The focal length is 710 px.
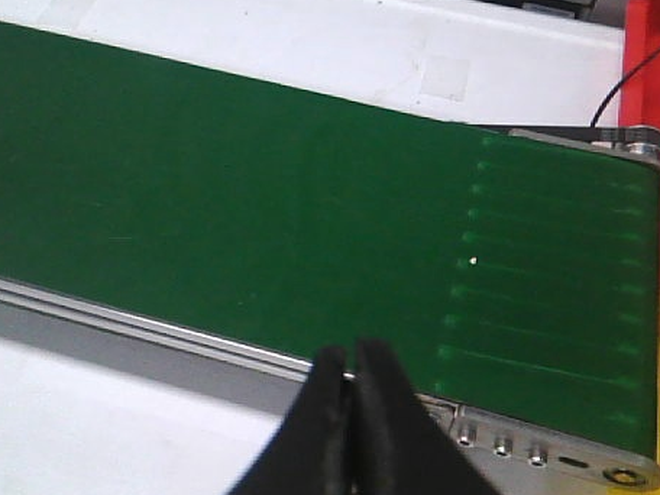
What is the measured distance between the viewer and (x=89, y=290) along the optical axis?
1.007ft

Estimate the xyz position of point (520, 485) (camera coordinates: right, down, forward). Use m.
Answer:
(0.088, 0.109, 0.335)

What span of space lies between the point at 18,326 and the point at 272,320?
0.513ft

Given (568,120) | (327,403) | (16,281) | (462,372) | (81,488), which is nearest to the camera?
(327,403)

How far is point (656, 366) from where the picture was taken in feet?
0.955

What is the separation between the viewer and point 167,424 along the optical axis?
34.8cm

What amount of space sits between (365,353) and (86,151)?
0.904 feet

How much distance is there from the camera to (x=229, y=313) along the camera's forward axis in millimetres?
302

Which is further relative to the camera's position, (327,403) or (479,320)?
(479,320)

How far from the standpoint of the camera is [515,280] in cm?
31.2

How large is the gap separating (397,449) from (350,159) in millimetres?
272

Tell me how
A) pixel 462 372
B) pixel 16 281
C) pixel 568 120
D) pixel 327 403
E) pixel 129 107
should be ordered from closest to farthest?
1. pixel 327 403
2. pixel 462 372
3. pixel 16 281
4. pixel 129 107
5. pixel 568 120

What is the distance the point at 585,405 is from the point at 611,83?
0.899 feet

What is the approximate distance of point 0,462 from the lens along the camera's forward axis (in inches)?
13.36

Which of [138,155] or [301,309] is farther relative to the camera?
[138,155]

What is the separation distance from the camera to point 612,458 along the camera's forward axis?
0.272 m

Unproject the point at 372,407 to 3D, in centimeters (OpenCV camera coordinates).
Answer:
(0.6, 2.0, 9.3)

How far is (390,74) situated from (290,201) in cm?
18.5

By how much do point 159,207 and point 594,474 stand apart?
216 millimetres

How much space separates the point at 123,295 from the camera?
0.306m

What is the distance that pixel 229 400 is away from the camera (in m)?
0.355

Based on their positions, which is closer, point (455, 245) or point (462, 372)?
point (462, 372)

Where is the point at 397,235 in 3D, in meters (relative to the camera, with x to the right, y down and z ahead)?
(0.031, -0.006, 0.324)
